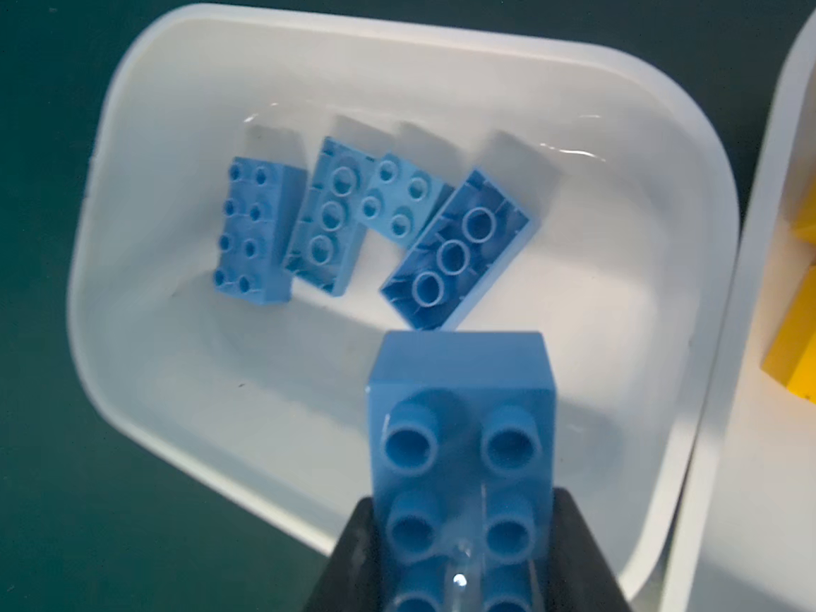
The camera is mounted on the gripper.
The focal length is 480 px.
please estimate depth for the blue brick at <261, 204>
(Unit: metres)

Roughly 0.222 metres from the viewpoint.

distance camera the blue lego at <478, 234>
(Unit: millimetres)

187 millimetres from the camera.

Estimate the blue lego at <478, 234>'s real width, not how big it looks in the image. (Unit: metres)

I'd put it at 0.034 metres.

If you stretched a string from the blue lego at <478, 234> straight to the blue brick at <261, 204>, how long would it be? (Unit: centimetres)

About 10.6 centimetres apart.

